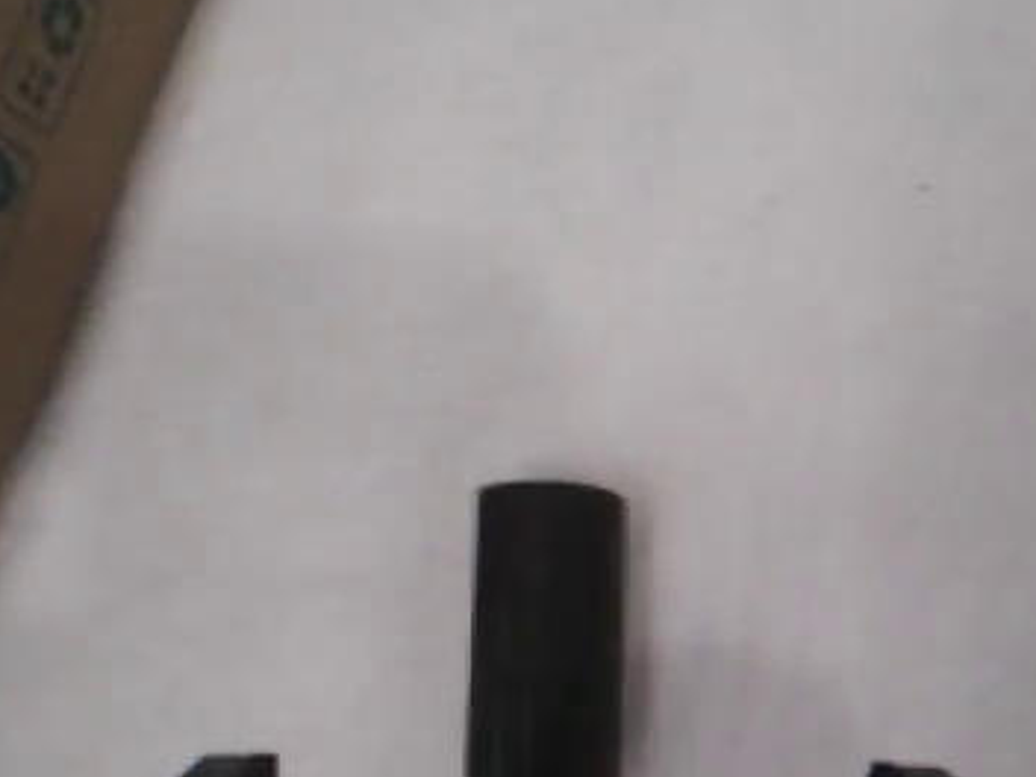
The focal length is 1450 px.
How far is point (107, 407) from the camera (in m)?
0.179
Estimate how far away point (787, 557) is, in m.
0.160
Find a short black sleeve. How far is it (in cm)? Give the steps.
Pixel: (551, 640)
Endpoints: (471, 633), (624, 639)
Apparent size = √((624 - 471)² + (639 - 633)²) = 153 px
Actual size ≈ 1.6 cm
Depth = focal length · actual size / apparent size = 1450 · 1.6 / 153 = 15.2 cm
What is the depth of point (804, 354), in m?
0.163
